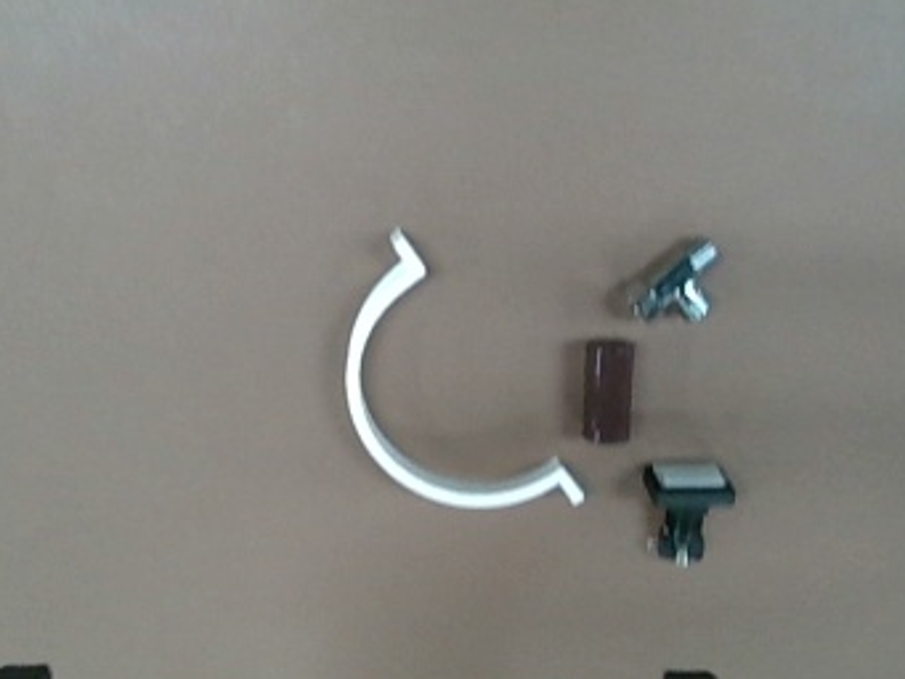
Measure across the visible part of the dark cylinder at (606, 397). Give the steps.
Physical size ≈ 6.2 cm
Endpoints: (605, 442), (609, 341)
Size in the image = √((609 - 605)² + (442 - 341)²) = 101 px
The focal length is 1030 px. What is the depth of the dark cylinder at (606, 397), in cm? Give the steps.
Distance = focal length × physical size / size in the image = 1030 × 6.2 / 101 = 63.2 cm
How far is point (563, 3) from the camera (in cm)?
58.8
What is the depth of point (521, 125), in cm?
60.3
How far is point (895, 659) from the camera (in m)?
0.69
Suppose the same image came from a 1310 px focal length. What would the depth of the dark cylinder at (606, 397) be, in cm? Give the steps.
Distance = focal length × physical size / size in the image = 1310 × 6.2 / 101 = 80.4 cm
